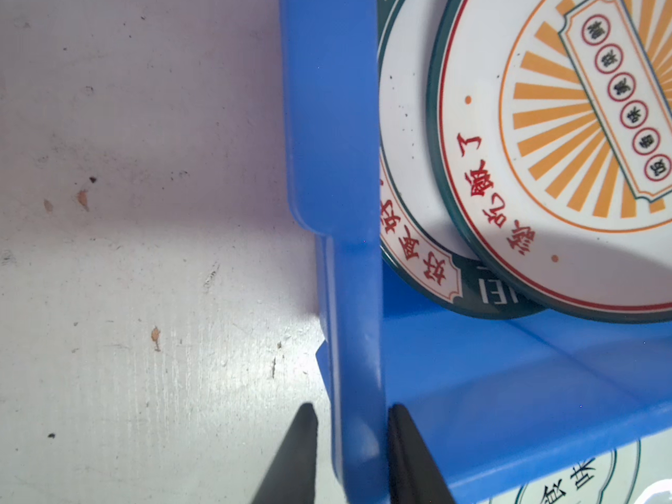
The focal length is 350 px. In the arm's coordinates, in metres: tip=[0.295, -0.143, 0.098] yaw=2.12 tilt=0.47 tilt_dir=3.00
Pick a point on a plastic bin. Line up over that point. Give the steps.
Plastic bin: at (618, 388)
Where the gripper would land: (348, 430)
Error right in the picture: about 0.108 m
Error up in the picture: about -0.011 m (as if seen from straight overhead; perspective puts the point's pixel above the landing spot)
Picture right, in the arm's axes = (cos(yaw), sin(yaw)) = (cos(2.12), sin(2.12)) = (-0.522, 0.853)
Picture up, in the arm's axes = (-sin(yaw), cos(yaw)) = (-0.853, -0.522)
Move = error right * picture right + error up * picture up = 0.108 * (-0.522, 0.853) + (-0.011) * (-0.853, -0.522) = (-0.047, 0.098) m
New position = tip + move = (0.295, -0.143) + (-0.047, 0.098) = (0.248, -0.045) m
Distance to move = sqrt((-0.047)^2 + 0.098^2) = 0.109 m
Lined up before moving (within 0.02 m)? 0.109 >= 0.02, so no
